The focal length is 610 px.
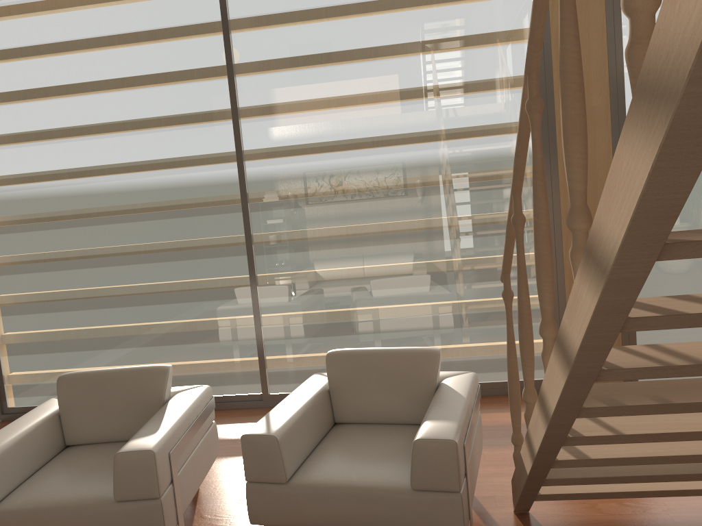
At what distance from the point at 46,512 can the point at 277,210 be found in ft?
8.23

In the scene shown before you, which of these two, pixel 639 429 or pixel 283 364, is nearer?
pixel 639 429

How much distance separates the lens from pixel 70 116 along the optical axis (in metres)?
4.53

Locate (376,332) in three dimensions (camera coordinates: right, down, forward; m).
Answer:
(0.18, 0.51, 4.43)

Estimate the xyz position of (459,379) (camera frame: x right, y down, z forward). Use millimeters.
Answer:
(523, 562, 2924)

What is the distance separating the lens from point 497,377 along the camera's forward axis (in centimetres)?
436

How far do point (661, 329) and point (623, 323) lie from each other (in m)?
0.11

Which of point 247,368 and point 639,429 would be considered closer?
point 639,429

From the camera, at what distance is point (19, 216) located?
15.3ft

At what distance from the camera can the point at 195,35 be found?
4365 millimetres

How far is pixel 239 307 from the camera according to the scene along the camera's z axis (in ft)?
14.9

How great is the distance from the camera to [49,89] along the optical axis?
4.53m

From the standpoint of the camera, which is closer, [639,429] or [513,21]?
[639,429]

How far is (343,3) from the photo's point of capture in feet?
13.8

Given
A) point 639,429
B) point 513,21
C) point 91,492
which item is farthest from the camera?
point 513,21

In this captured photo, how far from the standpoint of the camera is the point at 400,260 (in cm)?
435

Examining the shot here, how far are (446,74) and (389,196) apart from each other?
92cm

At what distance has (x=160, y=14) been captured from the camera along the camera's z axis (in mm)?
4375

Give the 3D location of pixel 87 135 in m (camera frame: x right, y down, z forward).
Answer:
(-1.97, -0.95, 4.54)

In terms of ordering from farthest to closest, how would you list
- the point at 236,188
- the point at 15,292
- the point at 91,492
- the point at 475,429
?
the point at 15,292 → the point at 236,188 → the point at 475,429 → the point at 91,492

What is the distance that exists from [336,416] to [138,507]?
993mm

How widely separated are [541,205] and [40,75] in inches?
165

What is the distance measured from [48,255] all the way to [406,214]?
2.76m
